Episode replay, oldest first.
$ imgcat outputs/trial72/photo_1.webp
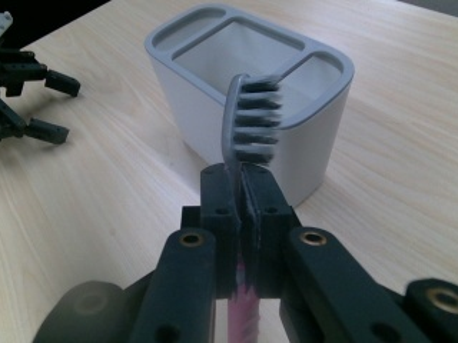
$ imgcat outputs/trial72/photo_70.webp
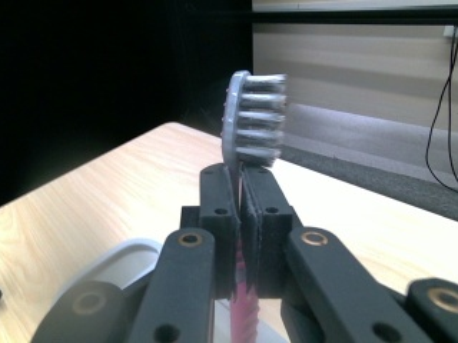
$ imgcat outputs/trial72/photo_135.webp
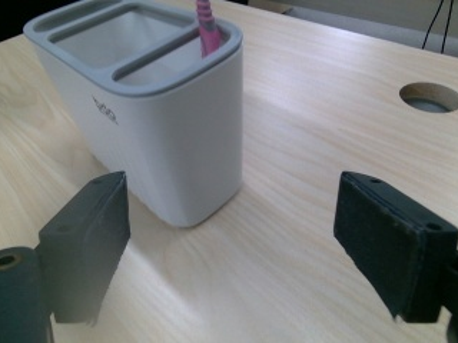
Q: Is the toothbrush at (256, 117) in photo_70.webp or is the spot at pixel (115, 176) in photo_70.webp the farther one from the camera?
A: the spot at pixel (115, 176) in photo_70.webp
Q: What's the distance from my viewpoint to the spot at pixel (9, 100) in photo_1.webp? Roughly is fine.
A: I'd say 0.41 m.
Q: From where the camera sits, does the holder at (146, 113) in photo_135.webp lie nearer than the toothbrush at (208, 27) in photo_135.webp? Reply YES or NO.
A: YES.
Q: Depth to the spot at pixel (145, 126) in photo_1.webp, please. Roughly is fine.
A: About 0.34 m.
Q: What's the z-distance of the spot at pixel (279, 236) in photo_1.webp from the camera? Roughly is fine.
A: Somewhere near 0.08 m.
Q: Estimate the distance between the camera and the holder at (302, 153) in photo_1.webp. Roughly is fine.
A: About 0.20 m from the camera.
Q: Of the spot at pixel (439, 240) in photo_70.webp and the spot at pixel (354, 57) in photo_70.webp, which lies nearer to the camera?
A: The spot at pixel (439, 240) in photo_70.webp is nearer the lens.
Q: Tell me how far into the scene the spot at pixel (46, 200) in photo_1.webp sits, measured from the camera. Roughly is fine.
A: Depth: 0.30 m.
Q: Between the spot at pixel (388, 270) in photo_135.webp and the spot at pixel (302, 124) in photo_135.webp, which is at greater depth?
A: My answer is the spot at pixel (302, 124) in photo_135.webp.
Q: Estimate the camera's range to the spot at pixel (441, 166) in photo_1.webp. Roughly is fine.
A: Estimated at 0.27 m.
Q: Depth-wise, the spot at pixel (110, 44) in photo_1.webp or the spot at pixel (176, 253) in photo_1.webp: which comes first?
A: The spot at pixel (176, 253) in photo_1.webp, it seems.
